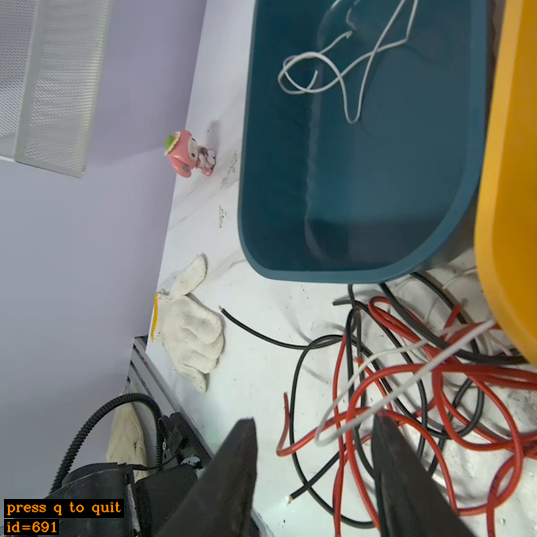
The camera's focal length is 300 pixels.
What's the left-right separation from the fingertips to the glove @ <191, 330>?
For the glove @ <191, 330>: 14.1cm left.

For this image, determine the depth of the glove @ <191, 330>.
About 36.5cm from the camera.

